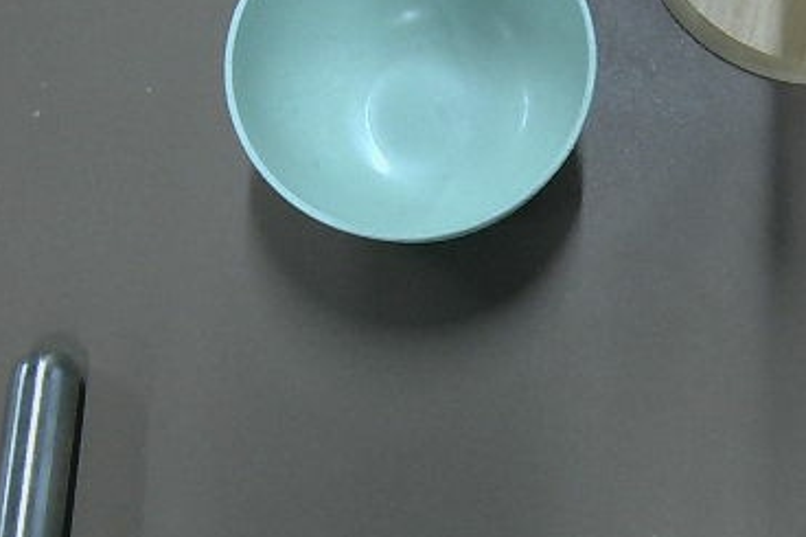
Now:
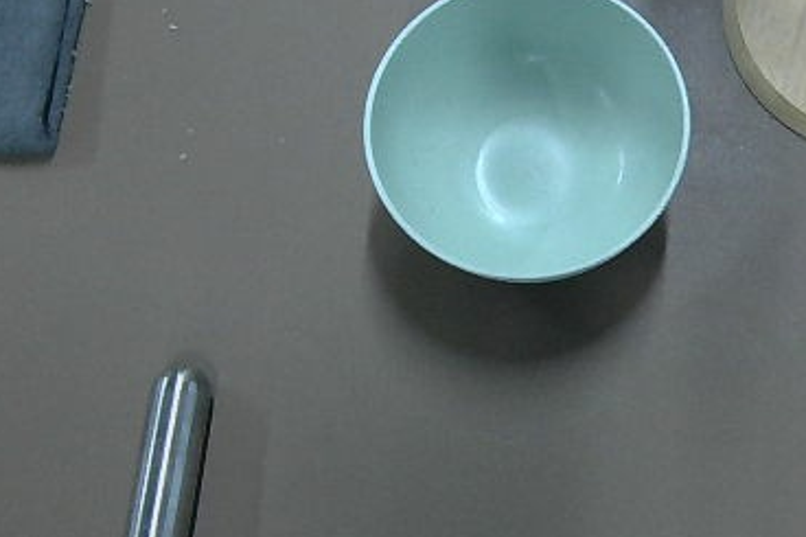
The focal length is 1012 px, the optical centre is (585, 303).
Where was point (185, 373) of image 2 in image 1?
[47, 358]
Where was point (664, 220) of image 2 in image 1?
[577, 163]
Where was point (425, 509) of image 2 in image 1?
[326, 496]
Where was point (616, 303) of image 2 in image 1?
[529, 259]
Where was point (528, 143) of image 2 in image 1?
[424, 83]
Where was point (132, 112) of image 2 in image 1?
out of view
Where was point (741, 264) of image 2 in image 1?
[666, 209]
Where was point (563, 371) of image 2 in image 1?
[473, 337]
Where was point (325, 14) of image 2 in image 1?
out of view
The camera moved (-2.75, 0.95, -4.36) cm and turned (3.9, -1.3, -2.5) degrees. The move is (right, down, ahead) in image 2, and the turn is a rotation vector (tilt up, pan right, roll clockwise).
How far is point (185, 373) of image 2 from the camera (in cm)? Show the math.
Match in image 1: (47, 358)
Lens distortion: small
Corrected for the turn = (47, 358) rotated by (-3.9, 1.3, 2.5) degrees = (70, 403)
Shift in x = 70 - 185 = -115 px
Pixels from centre = 70 - 585 = -515 px
Depth = (focal length · move right - pixels from centre · move ahead) / shift = (1012 · (-2.75) - (-515) · (-4.36)) / (-115) = (-2783 - 2245.4) / (-115) = -5028.4 / (-115) = 43.7 cm
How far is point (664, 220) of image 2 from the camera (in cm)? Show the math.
Match in image 1: (577, 163)
Lens distortion: small
Corrected for the turn = (577, 163) rotated by (-3.9, 1.3, 2.5) degrees = (605, 233)
Shift in x = 605 - 664 = -59 px
Pixels from centre = 605 - 585 = 20 px
Depth = (focal length · move right - pixels from centre · move ahead) / shift = (1012 · (-2.75) - 20 · (-4.36)) / (-59) = (-2783 - (-87.2)) / (-59) = -2695.8 / (-59) = 45.7 cm
